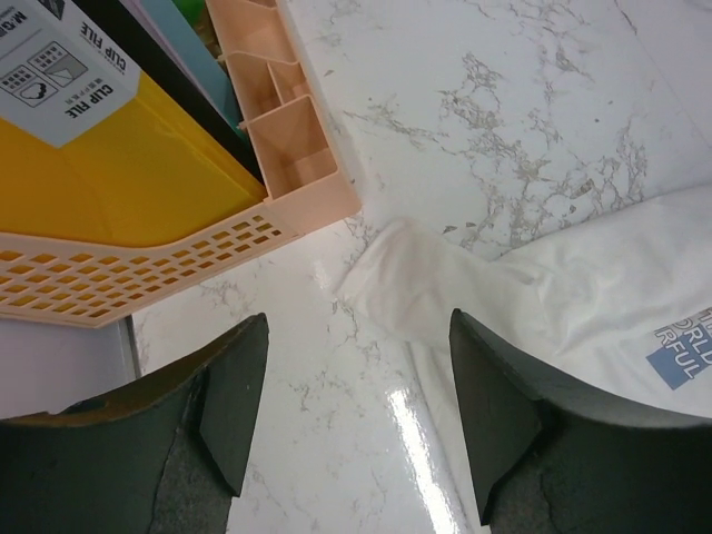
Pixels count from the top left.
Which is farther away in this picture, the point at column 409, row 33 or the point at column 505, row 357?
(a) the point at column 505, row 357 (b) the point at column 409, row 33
b
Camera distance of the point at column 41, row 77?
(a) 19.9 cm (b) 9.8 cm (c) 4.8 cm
a
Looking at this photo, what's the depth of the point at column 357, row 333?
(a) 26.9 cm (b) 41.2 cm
b
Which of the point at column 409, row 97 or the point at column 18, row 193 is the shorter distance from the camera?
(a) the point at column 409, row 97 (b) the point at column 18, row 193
b
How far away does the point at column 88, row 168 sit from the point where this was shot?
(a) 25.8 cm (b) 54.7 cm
a
